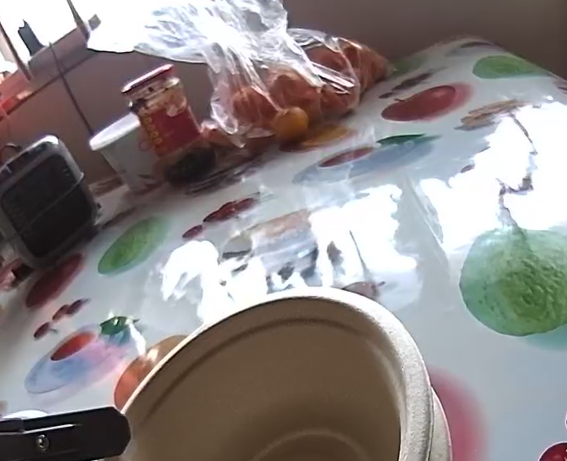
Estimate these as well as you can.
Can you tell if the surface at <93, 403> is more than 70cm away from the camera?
No.
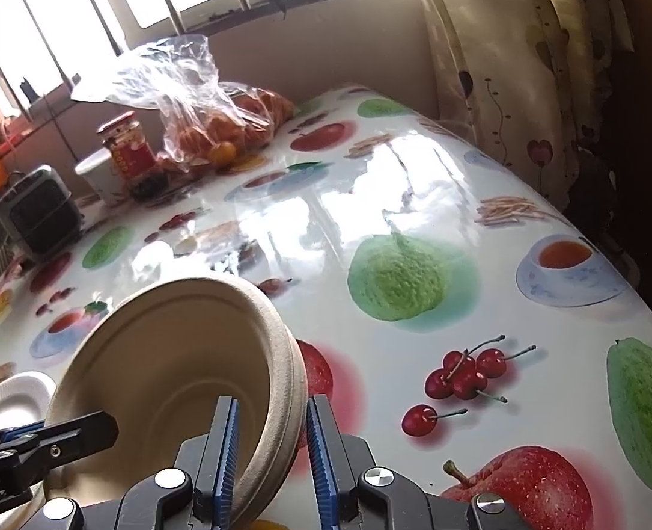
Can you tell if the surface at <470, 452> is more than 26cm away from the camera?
No.
